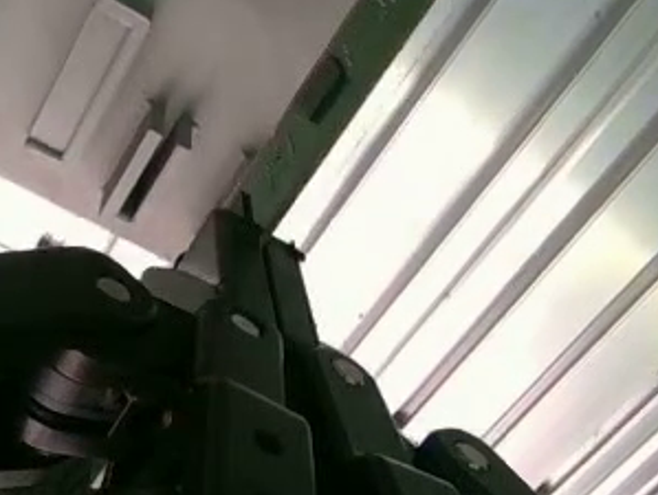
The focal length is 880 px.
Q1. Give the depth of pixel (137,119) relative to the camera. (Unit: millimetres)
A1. roughly 284 mm

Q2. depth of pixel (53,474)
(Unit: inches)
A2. roughly 4.1 in

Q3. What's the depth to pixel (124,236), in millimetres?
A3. roughly 304 mm

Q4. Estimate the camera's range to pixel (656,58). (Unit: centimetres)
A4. roughly 30.7 cm

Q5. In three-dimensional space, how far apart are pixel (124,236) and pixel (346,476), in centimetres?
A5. roughly 21.3 cm

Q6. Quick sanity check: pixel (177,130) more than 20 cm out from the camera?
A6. yes

